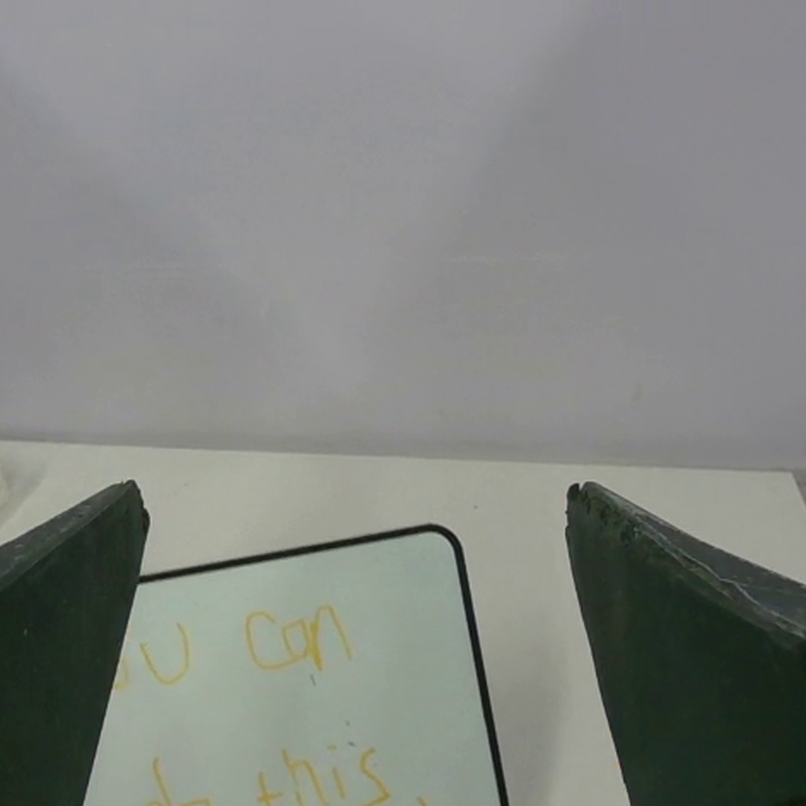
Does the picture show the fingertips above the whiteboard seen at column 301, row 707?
Yes.
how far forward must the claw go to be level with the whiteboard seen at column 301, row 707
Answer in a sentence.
The fingertips would draw even with the whiteboard seen at column 301, row 707 after a forward move of 6.8 cm.
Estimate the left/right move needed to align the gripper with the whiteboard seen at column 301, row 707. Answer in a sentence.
The arm's lateral step to align the jaws with the whiteboard seen at column 301, row 707 is 3.6 cm to the left.
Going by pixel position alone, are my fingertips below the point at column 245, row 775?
No.
